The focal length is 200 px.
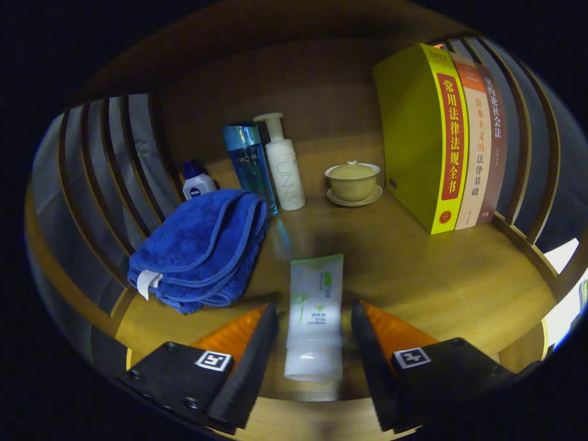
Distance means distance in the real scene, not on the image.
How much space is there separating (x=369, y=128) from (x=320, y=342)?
34.6 centimetres

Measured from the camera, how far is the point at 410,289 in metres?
0.15

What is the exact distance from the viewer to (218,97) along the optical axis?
0.898ft

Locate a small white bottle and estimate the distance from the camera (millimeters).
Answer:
(198,182), 328 millimeters

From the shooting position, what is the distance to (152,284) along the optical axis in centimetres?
16.9

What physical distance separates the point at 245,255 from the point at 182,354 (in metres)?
0.15

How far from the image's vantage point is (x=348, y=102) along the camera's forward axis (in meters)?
0.27

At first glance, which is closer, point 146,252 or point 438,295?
point 438,295

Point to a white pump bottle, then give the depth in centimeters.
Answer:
(283,168), 29.9 centimeters

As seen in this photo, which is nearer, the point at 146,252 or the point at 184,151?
the point at 146,252

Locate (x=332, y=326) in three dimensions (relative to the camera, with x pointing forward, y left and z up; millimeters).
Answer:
(113, -24, -81)

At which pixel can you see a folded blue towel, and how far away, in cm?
(199, 250), 18.2 cm

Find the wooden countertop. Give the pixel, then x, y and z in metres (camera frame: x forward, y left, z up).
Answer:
(444, 275), at (0.150, -0.147, -0.062)

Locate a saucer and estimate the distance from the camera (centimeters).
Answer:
(354, 202), 28.7 centimeters

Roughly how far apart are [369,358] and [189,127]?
1.448ft

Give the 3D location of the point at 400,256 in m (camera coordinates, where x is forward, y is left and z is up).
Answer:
(0.193, -0.115, -0.044)

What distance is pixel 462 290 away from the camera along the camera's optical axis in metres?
0.13

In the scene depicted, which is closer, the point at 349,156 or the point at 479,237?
the point at 479,237

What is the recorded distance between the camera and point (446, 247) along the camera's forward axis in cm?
18.2

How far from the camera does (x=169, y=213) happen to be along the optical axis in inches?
13.26

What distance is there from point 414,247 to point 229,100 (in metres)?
0.39

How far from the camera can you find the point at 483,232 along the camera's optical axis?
7.04 inches

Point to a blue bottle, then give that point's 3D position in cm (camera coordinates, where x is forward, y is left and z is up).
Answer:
[250,166], at (28.1, 6.5, 9.1)
